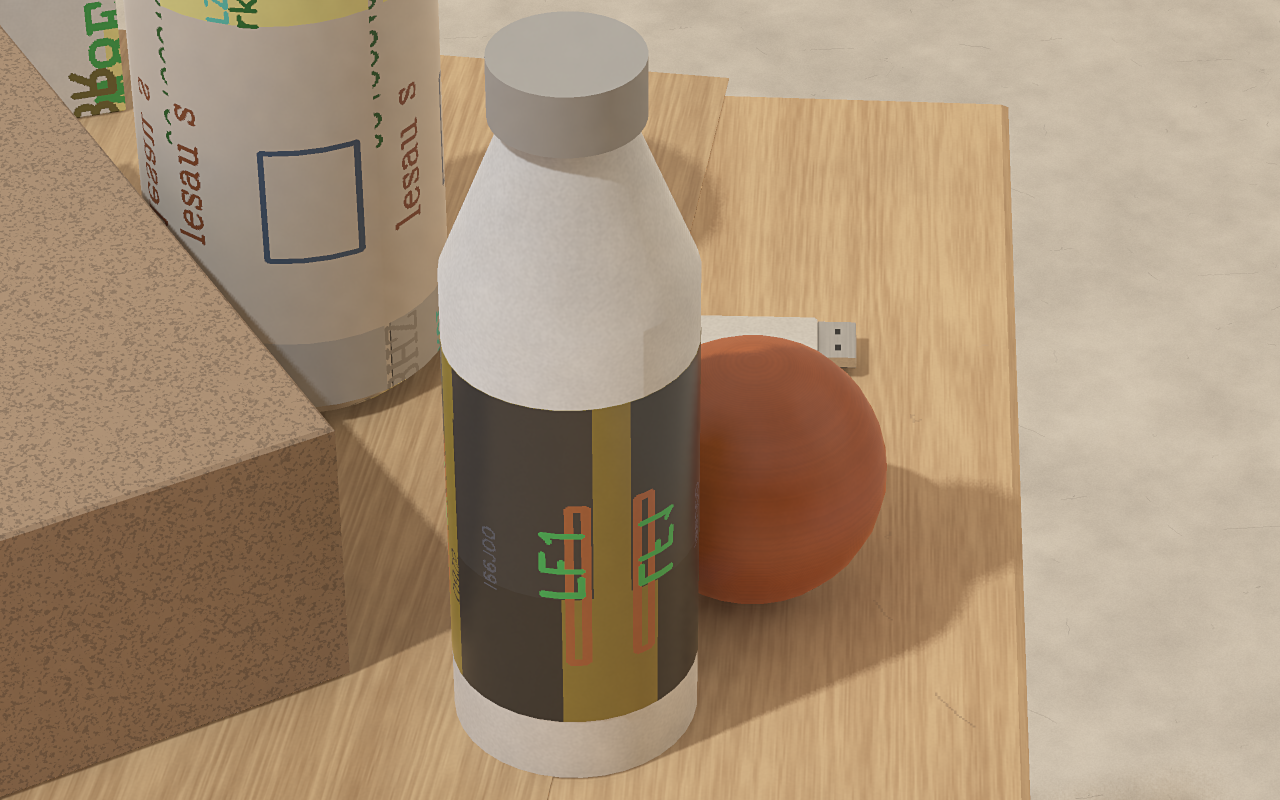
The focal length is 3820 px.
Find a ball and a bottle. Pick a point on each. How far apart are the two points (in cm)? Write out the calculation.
Ball: pixel (782, 469), depth ~ 77.7 cm
Bottle: pixel (571, 414), depth ~ 71.5 cm
Offset across the image ~ 4.3 cm
Depth offset = 77.7 - 71.5 = 6.2 cm
Total distance = sqrt(offset across the image**2 + depth offset**2) = sqrt(4.3**2 + 6.2**2) = 7.5 cm
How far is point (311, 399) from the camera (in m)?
0.858
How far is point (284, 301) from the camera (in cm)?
84.1
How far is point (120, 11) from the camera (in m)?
2.357
